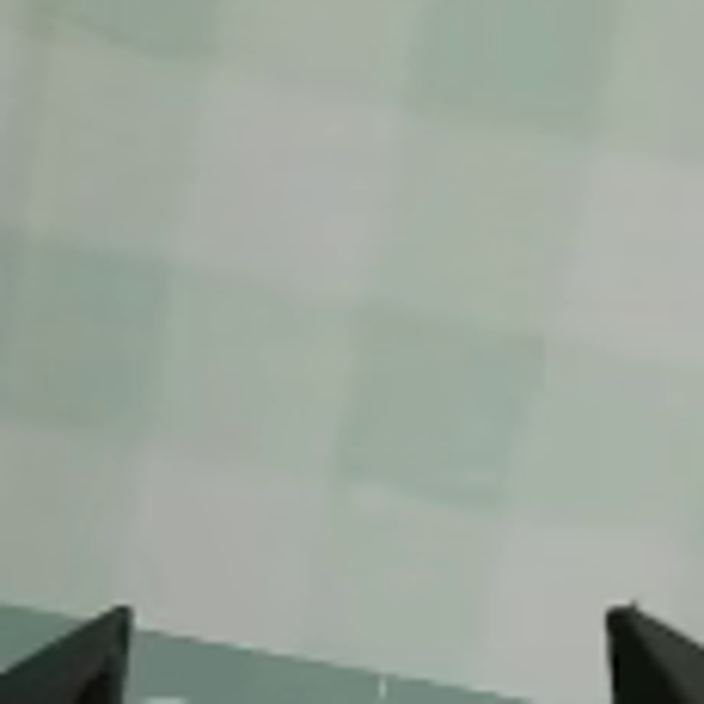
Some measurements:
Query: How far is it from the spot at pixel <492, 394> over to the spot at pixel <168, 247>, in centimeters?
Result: 7.5 centimeters
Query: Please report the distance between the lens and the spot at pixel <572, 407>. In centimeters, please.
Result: 29.8 centimeters
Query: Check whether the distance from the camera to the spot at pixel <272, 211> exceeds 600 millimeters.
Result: nope
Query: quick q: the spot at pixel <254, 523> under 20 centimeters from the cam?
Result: nope
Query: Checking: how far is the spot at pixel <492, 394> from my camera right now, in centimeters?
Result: 29.7 centimeters
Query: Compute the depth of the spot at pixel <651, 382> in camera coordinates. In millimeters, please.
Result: 298 millimeters
